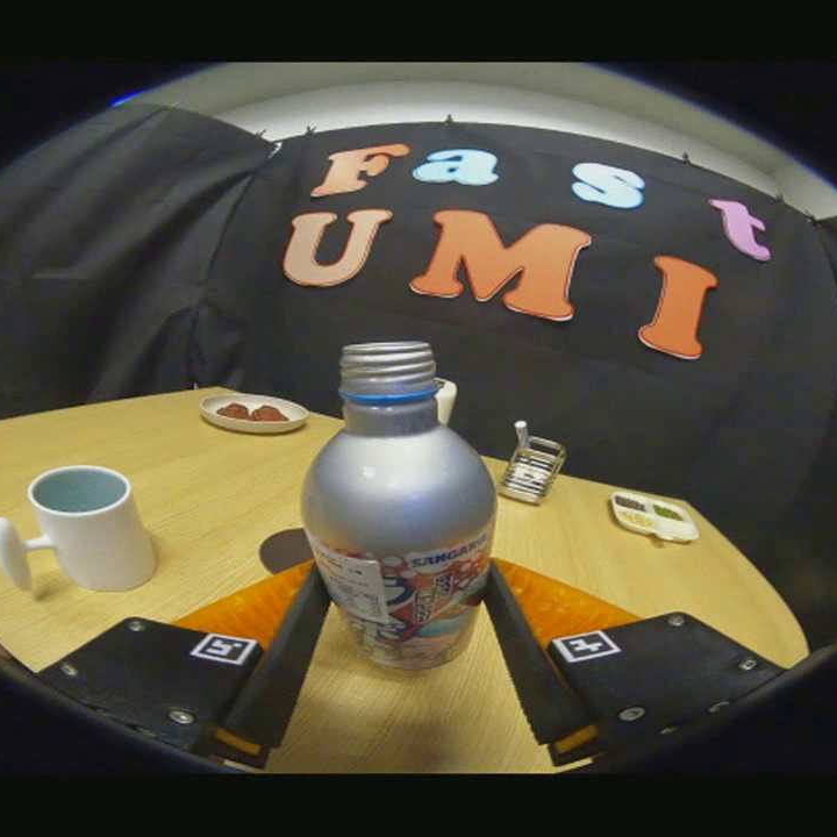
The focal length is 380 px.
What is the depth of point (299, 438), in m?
0.634
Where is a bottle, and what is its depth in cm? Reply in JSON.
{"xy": [398, 486], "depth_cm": 10.1}
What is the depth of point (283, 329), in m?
0.938
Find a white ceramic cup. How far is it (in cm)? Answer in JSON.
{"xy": [98, 538], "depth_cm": 17.9}
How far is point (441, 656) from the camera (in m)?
0.136
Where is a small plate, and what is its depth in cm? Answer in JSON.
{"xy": [242, 399], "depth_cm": 76.9}
